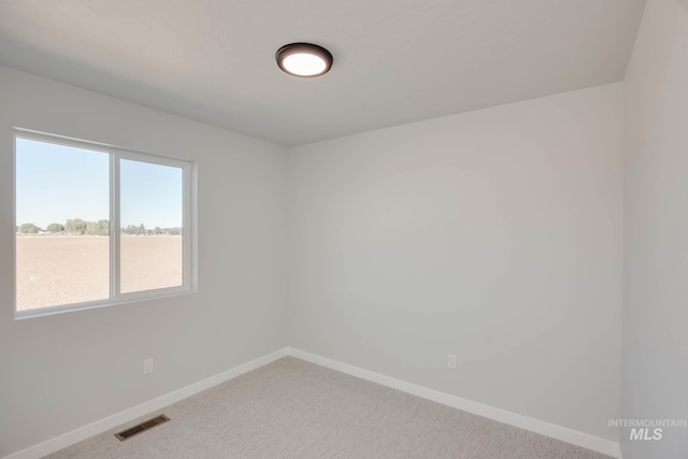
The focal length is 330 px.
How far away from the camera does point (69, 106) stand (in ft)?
7.77

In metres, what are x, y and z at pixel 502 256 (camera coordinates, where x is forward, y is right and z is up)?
(2.70, 1.31, -0.22)

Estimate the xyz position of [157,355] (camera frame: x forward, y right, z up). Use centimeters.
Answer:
(287, -164, -111)

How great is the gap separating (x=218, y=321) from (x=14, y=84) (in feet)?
7.96

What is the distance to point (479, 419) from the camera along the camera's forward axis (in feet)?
8.87

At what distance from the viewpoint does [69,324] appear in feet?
7.76

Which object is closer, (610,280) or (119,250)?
(610,280)

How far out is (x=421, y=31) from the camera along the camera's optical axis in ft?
5.65

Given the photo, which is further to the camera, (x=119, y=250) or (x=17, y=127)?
(x=119, y=250)

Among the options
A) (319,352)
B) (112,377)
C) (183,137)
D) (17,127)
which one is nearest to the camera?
(17,127)

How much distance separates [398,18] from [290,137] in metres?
2.24

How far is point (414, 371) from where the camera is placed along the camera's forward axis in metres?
3.15

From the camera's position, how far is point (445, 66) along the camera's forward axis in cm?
207

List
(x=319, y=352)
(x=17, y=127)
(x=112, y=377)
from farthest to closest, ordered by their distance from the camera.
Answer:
1. (x=319, y=352)
2. (x=112, y=377)
3. (x=17, y=127)

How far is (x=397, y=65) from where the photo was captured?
2.06 meters

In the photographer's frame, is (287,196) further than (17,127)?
Yes

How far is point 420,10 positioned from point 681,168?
1.22 m

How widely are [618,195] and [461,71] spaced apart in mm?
1386

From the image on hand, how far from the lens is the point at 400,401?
9.82ft

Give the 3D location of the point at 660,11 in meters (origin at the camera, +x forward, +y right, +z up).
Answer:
(1.26, 1.23, 0.85)

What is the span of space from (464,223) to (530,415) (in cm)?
160

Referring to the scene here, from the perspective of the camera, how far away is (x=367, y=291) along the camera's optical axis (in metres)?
3.48

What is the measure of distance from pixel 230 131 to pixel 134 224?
1.33 metres
